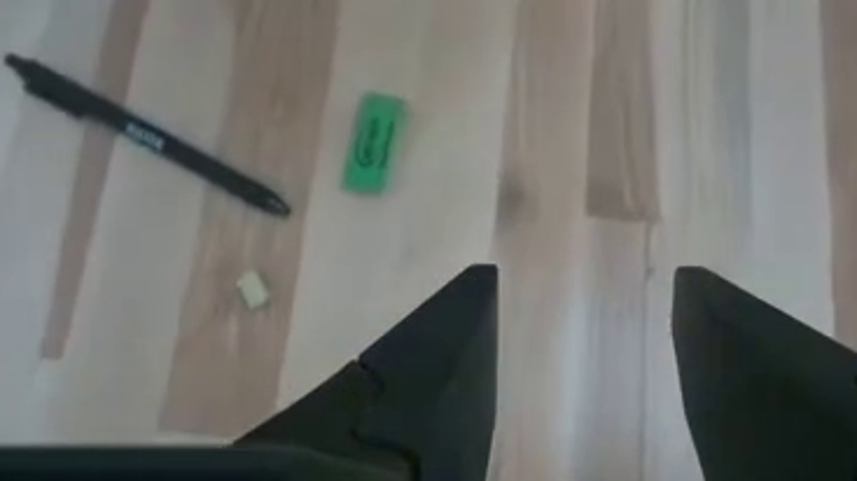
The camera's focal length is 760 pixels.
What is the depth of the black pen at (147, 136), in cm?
34.7
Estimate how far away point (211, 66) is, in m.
0.36
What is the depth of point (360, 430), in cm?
6.1
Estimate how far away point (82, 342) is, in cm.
32.0
